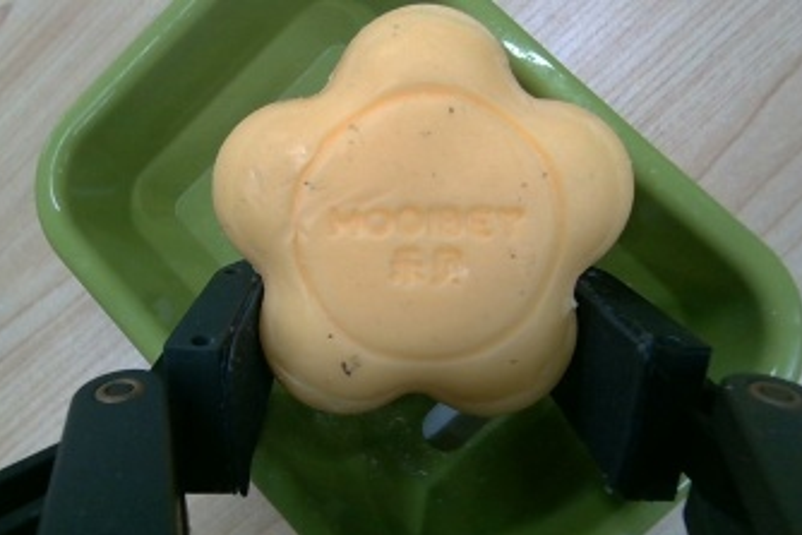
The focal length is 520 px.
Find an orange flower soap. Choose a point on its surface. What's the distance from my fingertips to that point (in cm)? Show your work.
Where the fingertips would meet: pixel (402, 297), depth ≈ 11.2 cm
Orange flower soap: pixel (423, 193), depth ≈ 6.3 cm
Ahead = object depth − fingertip depth = 6.3 − 11.2 = -4.9 cm
Right of the fingertips ≈ -0.2 cm
Down from the fingertips ≈ -1.3 cm
Straight-line distance = √(ahead² + right² + down²) = √((-4.9)² + (-0.2)² + (-1.3)²) = 5.1 cm
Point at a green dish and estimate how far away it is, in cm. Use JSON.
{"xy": [498, 507], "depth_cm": 10.6}
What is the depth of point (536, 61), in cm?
9.3
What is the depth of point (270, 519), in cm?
12.7
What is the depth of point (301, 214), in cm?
6.4
